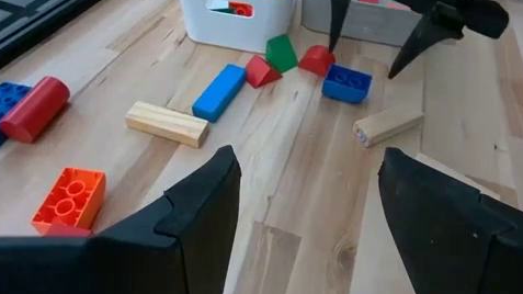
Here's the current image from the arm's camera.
Would denying that the green block at pixel 280,56 is to the right of the orange block at pixel 70,205 be a mistake?
yes
If someone said the orange block at pixel 70,205 is to the right of the green block at pixel 280,56 in this photo, would they be right?
no
